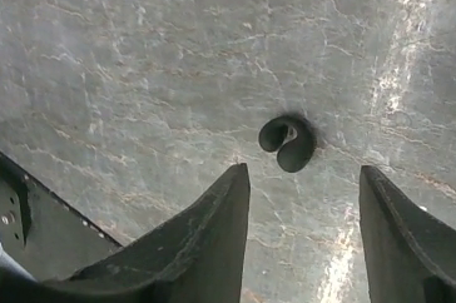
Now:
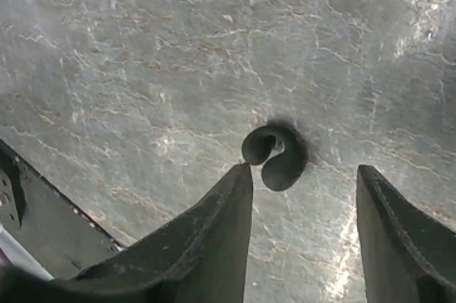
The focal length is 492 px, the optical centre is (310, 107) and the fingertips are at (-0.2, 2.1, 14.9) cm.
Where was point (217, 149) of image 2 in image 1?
[233, 144]
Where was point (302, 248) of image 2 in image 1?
[310, 229]
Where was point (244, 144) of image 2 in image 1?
[260, 135]
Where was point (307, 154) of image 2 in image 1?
[316, 140]
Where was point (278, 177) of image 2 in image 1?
[292, 159]
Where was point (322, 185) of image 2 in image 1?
[329, 167]
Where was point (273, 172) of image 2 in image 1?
[288, 154]
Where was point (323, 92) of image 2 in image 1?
[331, 83]
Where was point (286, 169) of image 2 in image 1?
[299, 152]
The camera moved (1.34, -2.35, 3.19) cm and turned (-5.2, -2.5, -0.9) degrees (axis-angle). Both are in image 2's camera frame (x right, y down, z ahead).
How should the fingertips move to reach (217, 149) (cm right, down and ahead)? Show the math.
In image 1: (233, 144)
Lens distortion: small
Corrected for the turn = (233, 144) rotated by (5.2, 2.5, 0.9) degrees = (255, 98)
Shift in y = 98 - 149 = -51 px
Pixels from centre = 98 - 107 = -9 px
Depth = (focal length * move down - pixels from centre * move ahead) / shift = (492 * (-2.35) - (-9) * 3.19) / (-51) = (-1156.2 - (-28.71)) / (-51) = -1127.49 / (-51) = 22.1 cm
Right of the camera = (x - centre x) * depth / focal length = (217 - 310) * 22.1 / 492 = -4.2 cm
Down from the camera = (y - centre y) * depth / focal length = (149 - 107) * 22.1 / 492 = 1.9 cm
Offset = (right, down, depth) - fingertips = (-4.2, 1.9, 22.1) - (-0.2, 2.1, 14.9) = (-4.0, -0.2, 7.2) cm
Between the fingers? no
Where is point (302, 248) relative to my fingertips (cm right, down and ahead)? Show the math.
In image 1: (310, 229)
Lens distortion: small
Corrected for the turn = (310, 229) rotated by (5.2, 2.5, 0.9) degrees = (330, 183)
Shift in y = 183 - 248 = -65 px
Pixels from centre = 183 - 107 = 76 px
Depth = (focal length * move down - pixels from centre * move ahead) / shift = (492 * (-2.35) - 76 * 3.19) / (-65) = (-1156.2 - 242.44) / (-65) = -1398.64 / (-65) = 21.5 cm
Right of the camera = (x - centre x) * depth / focal length = (302 - 310) * 21.5 / 492 = -0.3 cm
Down from the camera = (y - centre y) * depth / focal length = (248 - 107) * 21.5 / 492 = 6.2 cm
Offset = (right, down, depth) - fingertips = (-0.3, 6.2, 21.5) - (-0.2, 2.1, 14.9) = (-0.1, 4.1, 6.6) cm
Between the fingers? no
